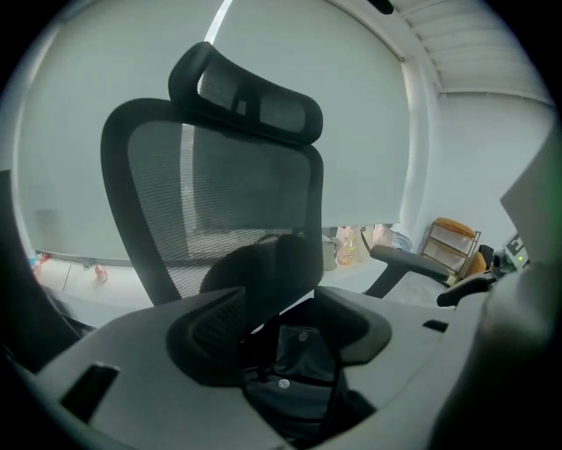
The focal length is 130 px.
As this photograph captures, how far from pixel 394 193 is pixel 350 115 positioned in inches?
26.70

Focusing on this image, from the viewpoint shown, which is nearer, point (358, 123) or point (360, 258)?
point (358, 123)

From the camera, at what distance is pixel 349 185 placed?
649 millimetres

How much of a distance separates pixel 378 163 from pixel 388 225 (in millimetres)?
559

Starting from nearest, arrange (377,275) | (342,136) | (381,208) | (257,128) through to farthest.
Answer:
(257,128) < (342,136) < (377,275) < (381,208)

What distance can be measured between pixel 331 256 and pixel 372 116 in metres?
0.849

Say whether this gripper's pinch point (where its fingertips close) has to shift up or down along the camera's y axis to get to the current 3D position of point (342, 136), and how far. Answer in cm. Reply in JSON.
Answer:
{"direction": "up", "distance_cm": 48.2}

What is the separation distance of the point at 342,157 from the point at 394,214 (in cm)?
74.1

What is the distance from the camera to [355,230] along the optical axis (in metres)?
0.778

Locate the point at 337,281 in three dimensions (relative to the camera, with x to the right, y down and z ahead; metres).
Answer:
(0.297, 0.291, 0.622)

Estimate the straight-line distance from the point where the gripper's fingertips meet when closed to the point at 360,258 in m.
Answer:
0.865

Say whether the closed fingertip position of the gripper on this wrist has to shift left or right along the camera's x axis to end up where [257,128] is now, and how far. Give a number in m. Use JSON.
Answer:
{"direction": "left", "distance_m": 0.051}

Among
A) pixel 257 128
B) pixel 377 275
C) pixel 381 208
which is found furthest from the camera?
pixel 381 208

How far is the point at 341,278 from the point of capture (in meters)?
0.640

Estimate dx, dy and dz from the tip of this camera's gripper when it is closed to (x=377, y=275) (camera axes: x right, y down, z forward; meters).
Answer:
(0.578, 0.251, 0.559)

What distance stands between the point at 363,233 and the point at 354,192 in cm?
31.1

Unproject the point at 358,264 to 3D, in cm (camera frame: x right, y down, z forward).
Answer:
(49.7, 24.6, 75.0)

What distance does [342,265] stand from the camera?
2.355 feet

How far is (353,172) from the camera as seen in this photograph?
633 mm

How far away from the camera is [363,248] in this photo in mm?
802

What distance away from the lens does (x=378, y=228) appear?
0.854 m

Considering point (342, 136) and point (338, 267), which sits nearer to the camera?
point (342, 136)

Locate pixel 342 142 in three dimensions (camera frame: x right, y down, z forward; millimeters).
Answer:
(301, -400, 551)

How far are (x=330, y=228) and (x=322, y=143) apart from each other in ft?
1.460

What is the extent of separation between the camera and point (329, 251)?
2.170 ft

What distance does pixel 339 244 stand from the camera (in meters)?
0.687

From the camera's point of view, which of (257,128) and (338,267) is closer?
(257,128)
